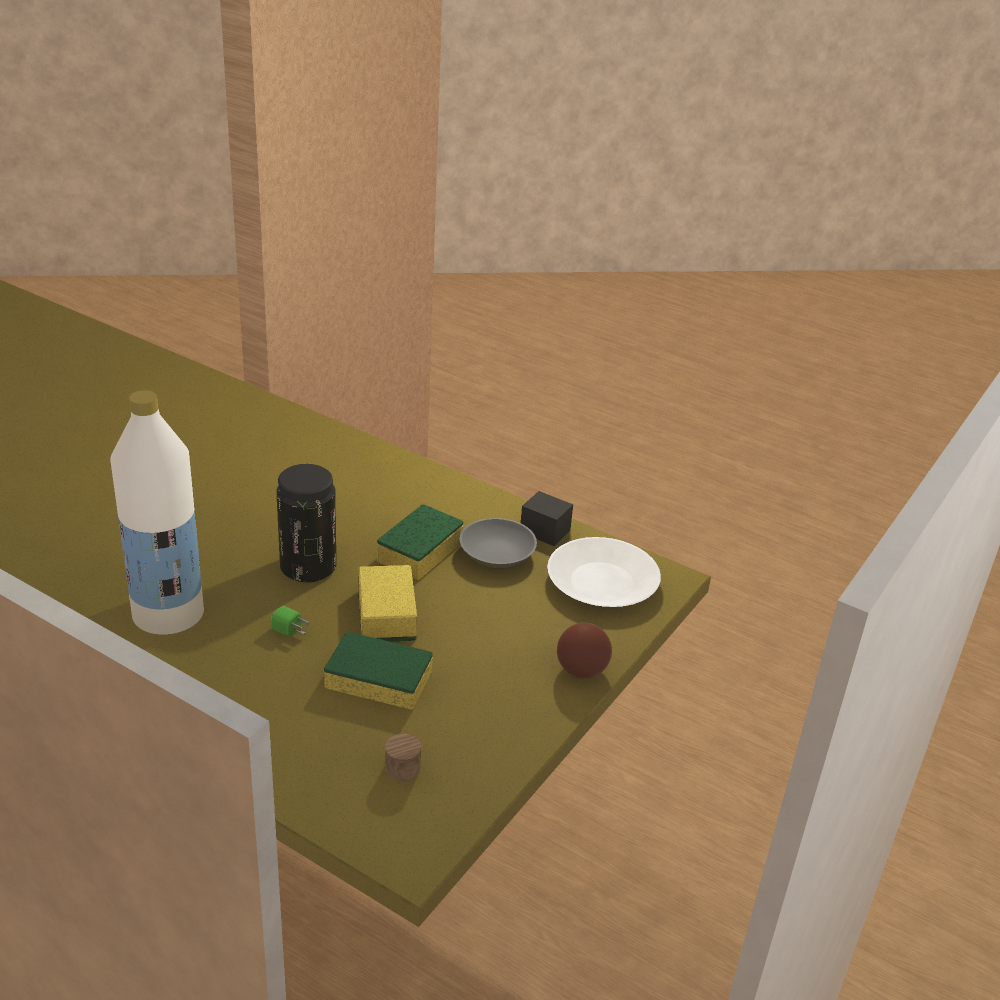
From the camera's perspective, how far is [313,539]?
1588 mm

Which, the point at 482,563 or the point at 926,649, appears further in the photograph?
the point at 482,563

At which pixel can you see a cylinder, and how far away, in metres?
(402, 757), 1.341 metres

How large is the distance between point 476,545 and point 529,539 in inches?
2.89

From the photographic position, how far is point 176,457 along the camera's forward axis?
4.651ft

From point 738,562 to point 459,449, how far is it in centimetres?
82.5

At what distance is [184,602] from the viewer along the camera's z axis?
59.77 inches

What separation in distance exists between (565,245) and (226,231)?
3.776 feet

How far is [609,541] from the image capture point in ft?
5.621

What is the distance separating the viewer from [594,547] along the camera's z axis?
170.9cm

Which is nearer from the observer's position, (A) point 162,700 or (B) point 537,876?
(A) point 162,700

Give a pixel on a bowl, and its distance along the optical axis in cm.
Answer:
[498,542], 172.4 cm

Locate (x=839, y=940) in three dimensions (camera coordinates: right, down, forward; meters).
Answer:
(0.421, 0.547, 1.543)

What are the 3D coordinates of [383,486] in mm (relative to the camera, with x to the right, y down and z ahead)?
(-171, -20, 1827)

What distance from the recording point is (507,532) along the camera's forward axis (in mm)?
1730

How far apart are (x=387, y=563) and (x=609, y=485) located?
1672mm

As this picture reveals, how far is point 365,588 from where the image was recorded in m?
1.564

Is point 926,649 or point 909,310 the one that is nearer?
point 926,649

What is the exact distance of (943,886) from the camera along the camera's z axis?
88.66 inches
